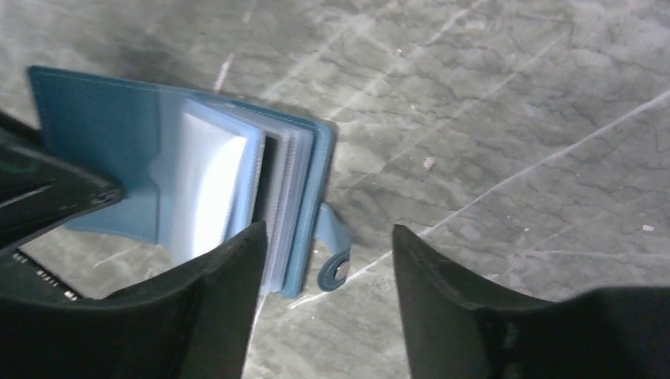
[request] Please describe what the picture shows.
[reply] An open, booklet-like holder with several inner layers and a small fastening tab lies on a marble-patterned surface, with dark gripper fingers at the edges of the view.
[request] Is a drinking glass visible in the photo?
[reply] No, there is none.
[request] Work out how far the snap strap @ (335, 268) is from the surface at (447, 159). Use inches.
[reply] 3.4 in
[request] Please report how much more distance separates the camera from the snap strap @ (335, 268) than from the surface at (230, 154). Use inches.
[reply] 1.4 in
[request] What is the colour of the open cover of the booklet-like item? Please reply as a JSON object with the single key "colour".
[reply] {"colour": "blue"}
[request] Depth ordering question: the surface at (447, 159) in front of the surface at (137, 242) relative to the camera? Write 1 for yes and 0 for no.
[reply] 1
